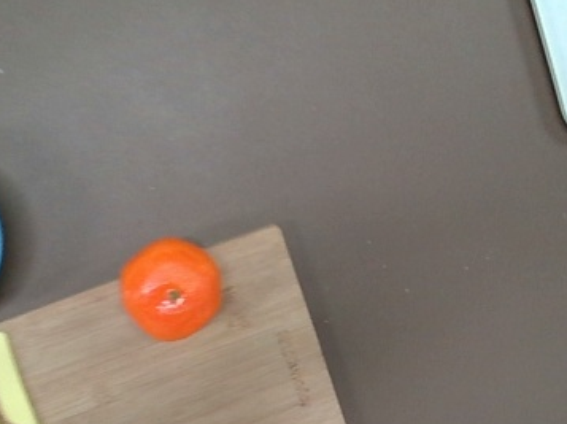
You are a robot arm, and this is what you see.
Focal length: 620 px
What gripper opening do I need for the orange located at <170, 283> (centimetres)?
6.8 centimetres.
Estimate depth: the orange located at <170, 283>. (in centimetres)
42.7 centimetres.
